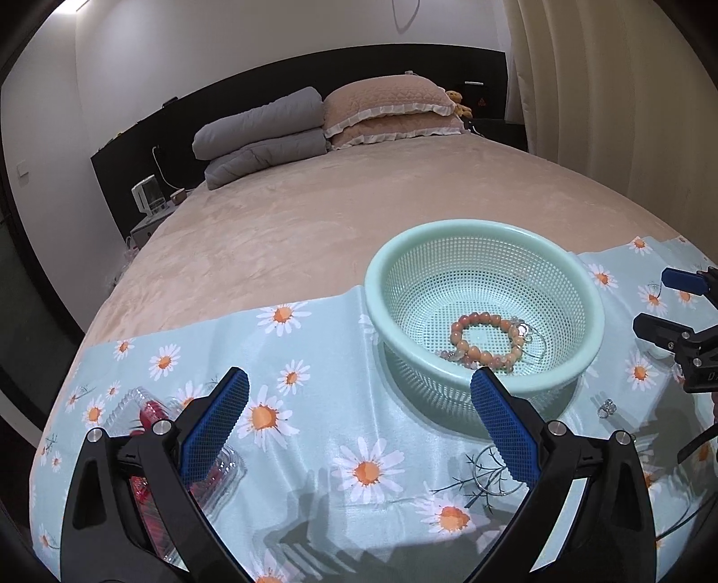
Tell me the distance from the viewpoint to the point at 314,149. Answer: Maybe 1113 millimeters.
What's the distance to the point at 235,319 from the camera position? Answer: Looks like 325 millimeters.
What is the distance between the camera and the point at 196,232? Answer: Maybe 654 millimeters.
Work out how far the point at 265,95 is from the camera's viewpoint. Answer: The depth is 1222 millimeters.
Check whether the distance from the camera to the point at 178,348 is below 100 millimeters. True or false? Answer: false
